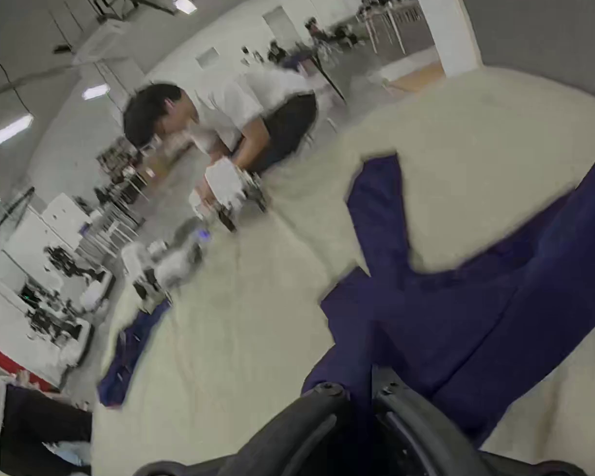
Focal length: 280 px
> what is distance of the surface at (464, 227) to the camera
0.393 m
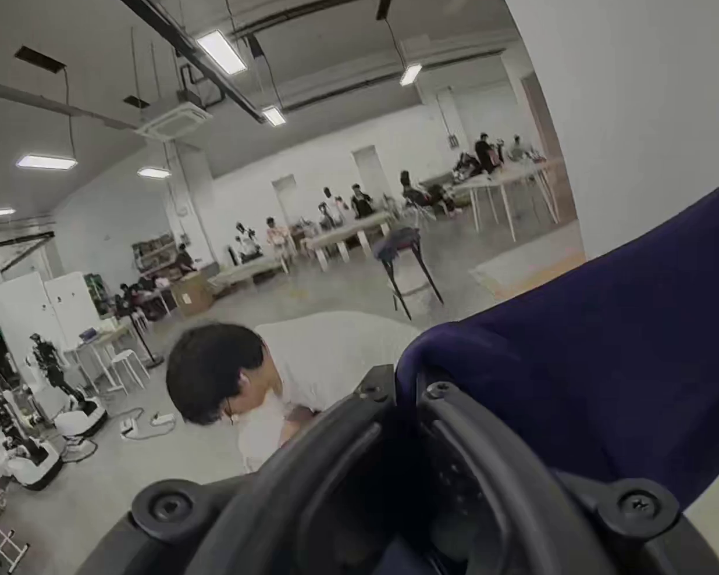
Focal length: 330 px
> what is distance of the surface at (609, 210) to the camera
0.893 m
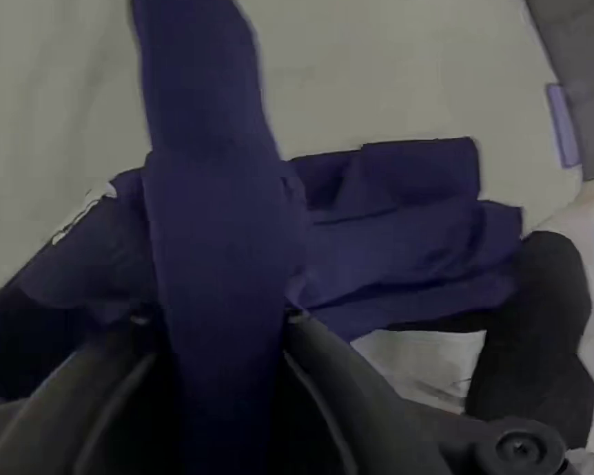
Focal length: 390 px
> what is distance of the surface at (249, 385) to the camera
0.095 m
